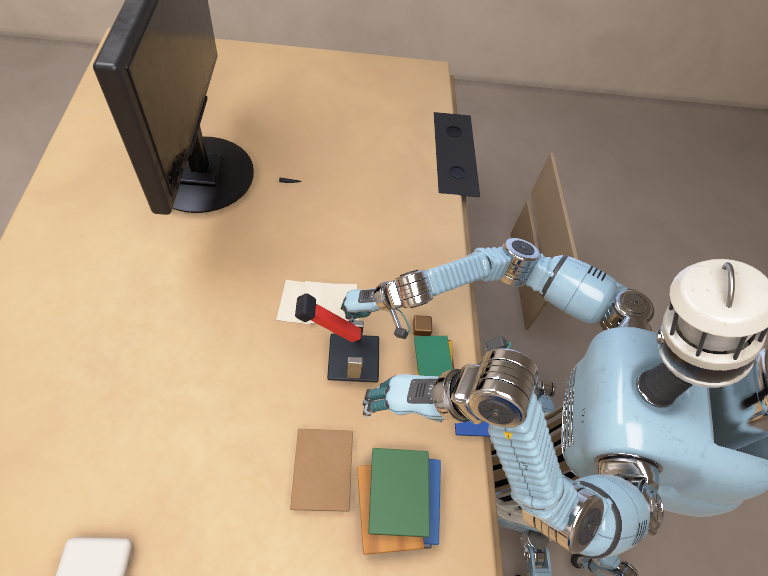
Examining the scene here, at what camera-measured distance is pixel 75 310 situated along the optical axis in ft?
4.439

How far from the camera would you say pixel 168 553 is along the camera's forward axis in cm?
108.4

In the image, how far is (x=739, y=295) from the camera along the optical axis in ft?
2.458

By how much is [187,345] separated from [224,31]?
2.304 m

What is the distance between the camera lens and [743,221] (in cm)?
279.5

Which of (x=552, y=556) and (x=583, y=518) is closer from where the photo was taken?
(x=583, y=518)

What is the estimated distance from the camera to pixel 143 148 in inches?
44.10

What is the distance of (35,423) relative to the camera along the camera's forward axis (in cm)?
119.4

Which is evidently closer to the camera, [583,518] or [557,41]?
[583,518]

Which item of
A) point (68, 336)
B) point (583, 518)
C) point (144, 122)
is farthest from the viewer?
point (68, 336)

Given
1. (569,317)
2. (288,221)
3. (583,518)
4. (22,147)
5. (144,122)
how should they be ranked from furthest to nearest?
(22,147), (569,317), (288,221), (144,122), (583,518)

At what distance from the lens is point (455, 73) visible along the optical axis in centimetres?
316.6

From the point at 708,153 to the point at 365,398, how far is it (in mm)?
3166

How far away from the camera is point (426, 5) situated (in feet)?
9.252

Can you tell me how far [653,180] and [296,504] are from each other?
264.3 centimetres

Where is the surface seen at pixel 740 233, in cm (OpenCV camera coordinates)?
(186.2, -28.5, 274.5)

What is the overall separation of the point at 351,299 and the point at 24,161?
2213 millimetres

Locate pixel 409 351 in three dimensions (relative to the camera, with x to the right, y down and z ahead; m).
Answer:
(0.067, 0.168, 1.389)

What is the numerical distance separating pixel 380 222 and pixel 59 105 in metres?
2.148

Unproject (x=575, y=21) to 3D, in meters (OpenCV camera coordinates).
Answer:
(1.052, -1.464, 2.887)

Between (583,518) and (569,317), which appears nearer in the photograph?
(583,518)

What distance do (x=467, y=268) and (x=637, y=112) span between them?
2650 mm

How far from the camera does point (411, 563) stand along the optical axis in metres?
1.120
